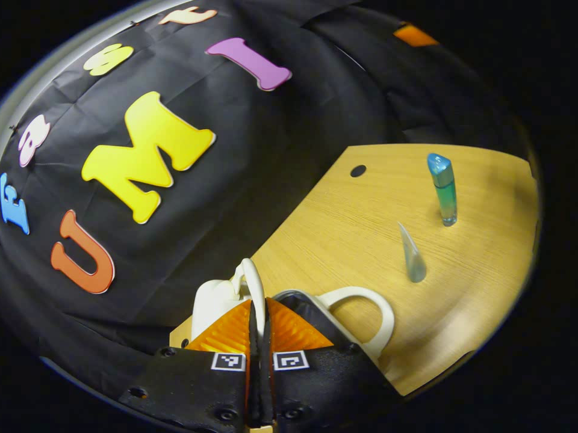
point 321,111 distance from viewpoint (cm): 52
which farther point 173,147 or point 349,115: point 349,115
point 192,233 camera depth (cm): 47
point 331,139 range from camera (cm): 55
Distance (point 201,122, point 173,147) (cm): 10
